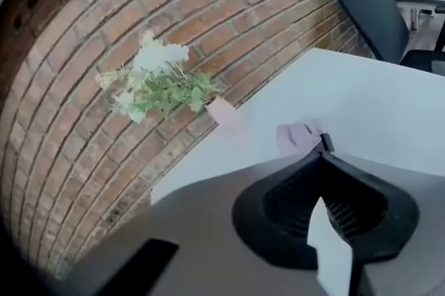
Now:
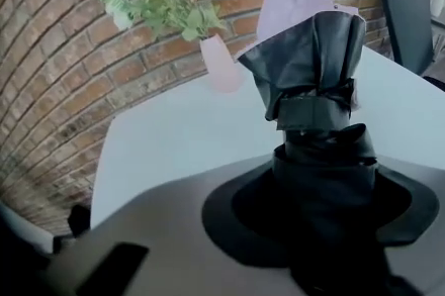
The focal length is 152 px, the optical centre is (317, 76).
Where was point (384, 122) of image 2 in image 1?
[373, 117]
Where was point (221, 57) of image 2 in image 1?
[226, 110]
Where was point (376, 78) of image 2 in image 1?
[358, 80]
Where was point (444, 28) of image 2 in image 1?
[410, 1]
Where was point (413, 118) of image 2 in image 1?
[396, 105]
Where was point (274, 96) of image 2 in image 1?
moved
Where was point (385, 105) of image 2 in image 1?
[371, 102]
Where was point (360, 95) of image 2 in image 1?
[348, 101]
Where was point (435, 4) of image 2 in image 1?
out of view
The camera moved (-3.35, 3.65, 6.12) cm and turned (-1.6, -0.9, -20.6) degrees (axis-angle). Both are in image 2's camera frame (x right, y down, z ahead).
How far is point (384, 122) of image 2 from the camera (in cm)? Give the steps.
Match in image 1: (373, 117)
Lens distortion: too large to triangulate
Estimated depth: about 26.0 cm
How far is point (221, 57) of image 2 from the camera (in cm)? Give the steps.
Match in image 1: (226, 110)
Lens distortion: too large to triangulate
Estimated depth: about 28.5 cm
